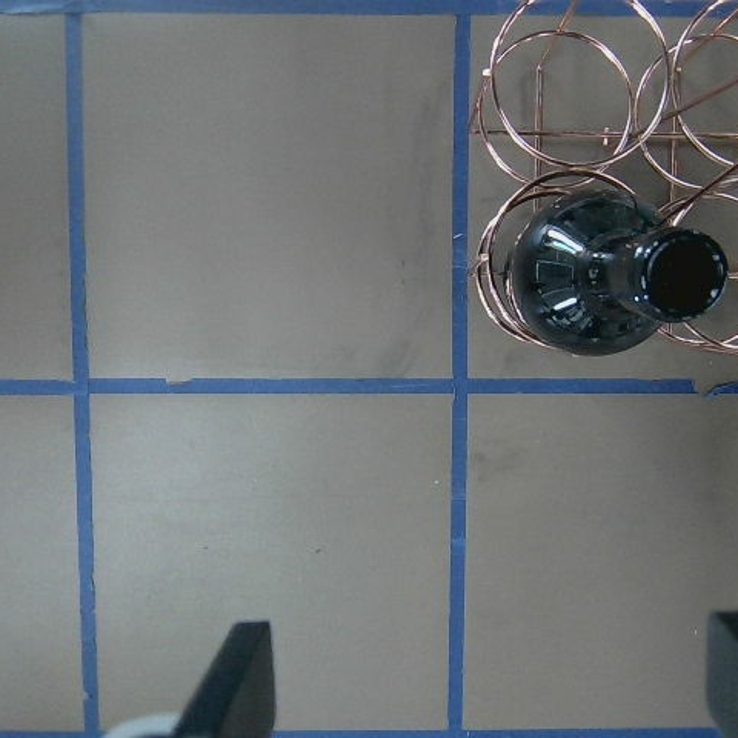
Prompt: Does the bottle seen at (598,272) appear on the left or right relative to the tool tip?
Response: Right

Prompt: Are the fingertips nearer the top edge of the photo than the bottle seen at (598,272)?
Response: No

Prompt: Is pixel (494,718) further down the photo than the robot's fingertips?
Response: Yes

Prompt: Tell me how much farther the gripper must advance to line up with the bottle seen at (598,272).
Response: 112 millimetres

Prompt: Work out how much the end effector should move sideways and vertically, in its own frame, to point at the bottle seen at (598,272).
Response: Right 49 millimetres, up 85 millimetres

